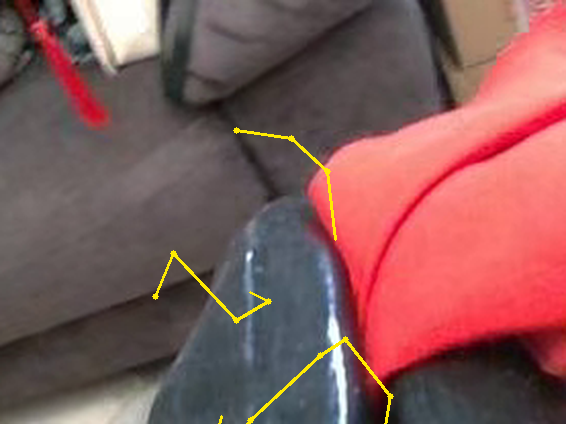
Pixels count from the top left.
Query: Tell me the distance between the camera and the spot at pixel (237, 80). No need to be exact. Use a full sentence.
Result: The distance from the camera to the spot at pixel (237, 80) is 83 centimeters.
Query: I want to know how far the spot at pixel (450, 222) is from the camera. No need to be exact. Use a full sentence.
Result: Looking through the camera, the spot at pixel (450, 222) is about 6 centimeters away.
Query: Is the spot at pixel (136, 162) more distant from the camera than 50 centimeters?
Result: Yes.
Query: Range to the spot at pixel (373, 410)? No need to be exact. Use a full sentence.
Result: The camera sees the spot at pixel (373, 410) at a depth of 6 centimeters.
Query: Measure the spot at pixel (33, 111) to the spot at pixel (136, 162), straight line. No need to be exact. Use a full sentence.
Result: The spot at pixel (33, 111) and the spot at pixel (136, 162) are 17 centimeters apart.
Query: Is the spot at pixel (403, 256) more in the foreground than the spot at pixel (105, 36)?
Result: Yes.
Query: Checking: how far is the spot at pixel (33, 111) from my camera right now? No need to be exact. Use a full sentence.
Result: The camera is separated from the spot at pixel (33, 111) by 98 centimeters.
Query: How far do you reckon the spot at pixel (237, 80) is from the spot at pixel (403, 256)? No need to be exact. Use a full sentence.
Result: A string stretched from the spot at pixel (237, 80) to the spot at pixel (403, 256) would measure 78 centimeters.
